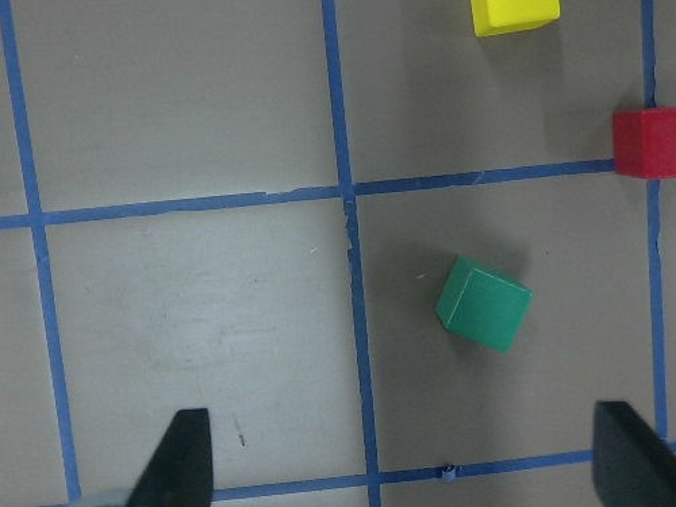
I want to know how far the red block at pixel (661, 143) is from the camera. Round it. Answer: I'd say 0.44 m.
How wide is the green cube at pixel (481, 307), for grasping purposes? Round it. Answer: Roughly 0.06 m.
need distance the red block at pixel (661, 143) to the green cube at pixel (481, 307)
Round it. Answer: Close to 0.17 m.
